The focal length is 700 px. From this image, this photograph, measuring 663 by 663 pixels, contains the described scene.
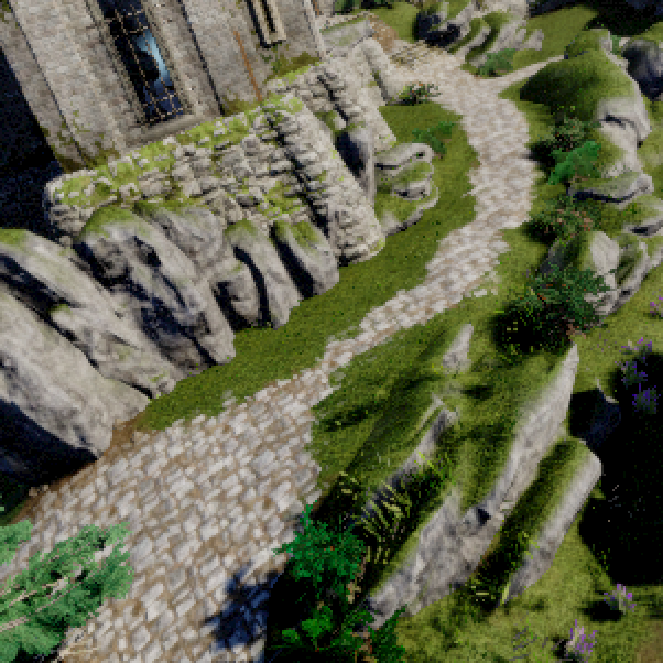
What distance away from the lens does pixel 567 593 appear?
41.5ft

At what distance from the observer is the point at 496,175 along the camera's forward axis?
22.8 m

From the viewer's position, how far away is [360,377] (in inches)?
638

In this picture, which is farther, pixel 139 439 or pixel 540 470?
pixel 139 439

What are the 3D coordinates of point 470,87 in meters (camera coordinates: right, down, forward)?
(6.67, -11.74, 31.90)

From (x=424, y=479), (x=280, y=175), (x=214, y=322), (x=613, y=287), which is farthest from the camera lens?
(x=280, y=175)

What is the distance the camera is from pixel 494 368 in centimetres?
1528

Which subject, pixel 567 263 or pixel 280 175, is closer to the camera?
pixel 567 263

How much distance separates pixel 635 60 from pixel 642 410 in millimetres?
19303

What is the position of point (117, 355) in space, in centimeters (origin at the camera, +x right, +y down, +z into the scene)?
(-515, 45, 1813)

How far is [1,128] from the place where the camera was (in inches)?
798

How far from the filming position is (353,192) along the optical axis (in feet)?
67.2

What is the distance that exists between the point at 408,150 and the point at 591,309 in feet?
32.9

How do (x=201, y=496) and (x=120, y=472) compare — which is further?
(x=120, y=472)

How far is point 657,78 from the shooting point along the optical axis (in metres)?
26.8

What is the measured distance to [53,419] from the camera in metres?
16.8

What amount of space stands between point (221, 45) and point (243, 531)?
1236cm

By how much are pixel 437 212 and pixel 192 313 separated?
28.6 feet

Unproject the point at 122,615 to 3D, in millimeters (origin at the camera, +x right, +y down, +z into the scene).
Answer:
(-3665, 4954, 13992)

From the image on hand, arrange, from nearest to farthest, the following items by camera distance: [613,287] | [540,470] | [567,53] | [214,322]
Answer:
[540,470] < [613,287] < [214,322] < [567,53]

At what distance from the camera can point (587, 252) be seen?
666 inches

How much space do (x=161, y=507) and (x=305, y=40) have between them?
1512cm

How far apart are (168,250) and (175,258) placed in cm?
28
